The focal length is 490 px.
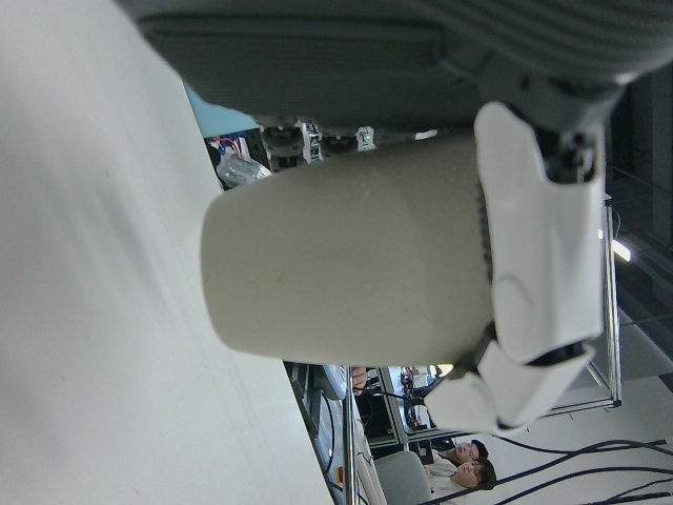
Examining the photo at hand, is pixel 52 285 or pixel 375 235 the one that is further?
pixel 52 285

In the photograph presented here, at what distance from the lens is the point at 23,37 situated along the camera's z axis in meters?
0.246

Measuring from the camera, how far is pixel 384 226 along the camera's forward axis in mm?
107

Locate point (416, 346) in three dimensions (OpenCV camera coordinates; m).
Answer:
(0.017, 0.021, 0.108)

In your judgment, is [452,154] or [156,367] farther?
[156,367]

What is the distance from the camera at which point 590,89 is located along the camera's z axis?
66 millimetres

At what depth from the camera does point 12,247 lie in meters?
0.210

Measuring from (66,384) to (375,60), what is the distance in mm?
216

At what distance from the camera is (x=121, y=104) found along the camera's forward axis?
326 millimetres

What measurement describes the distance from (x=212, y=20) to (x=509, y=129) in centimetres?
4.9

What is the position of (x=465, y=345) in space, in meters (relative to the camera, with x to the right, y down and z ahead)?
(0.027, 0.020, 0.104)

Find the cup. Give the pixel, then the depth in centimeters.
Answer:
(347,263), 10.9 centimeters

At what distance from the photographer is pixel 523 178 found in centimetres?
7.6

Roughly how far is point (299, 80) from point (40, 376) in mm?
194

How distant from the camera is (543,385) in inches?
3.52

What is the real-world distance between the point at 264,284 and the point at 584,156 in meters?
0.075

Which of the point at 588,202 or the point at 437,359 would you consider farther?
the point at 437,359

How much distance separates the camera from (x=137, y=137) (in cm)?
33.7
